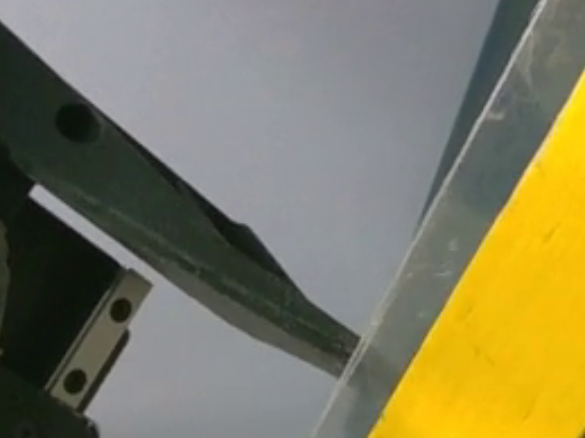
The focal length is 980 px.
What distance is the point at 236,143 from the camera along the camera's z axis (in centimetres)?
82.6

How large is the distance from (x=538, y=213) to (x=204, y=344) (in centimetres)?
80.3

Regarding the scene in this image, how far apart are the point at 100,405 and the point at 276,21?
1.221 feet

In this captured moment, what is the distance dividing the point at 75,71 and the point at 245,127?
147 millimetres

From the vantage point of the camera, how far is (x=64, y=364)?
0.23 meters

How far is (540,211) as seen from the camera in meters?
0.09

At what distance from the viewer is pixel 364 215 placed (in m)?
0.87

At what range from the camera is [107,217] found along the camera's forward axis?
7.52 inches

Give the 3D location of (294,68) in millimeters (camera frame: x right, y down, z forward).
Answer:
(2, -126, 814)

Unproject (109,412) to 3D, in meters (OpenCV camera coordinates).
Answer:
(-0.162, 0.169, 0.890)

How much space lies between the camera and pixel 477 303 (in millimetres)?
99

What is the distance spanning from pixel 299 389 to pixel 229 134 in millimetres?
252

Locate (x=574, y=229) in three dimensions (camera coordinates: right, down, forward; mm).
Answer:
(26, 1, 91)

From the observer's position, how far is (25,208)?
22.5cm

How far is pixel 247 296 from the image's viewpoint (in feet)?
0.61

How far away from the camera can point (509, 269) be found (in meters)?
0.10
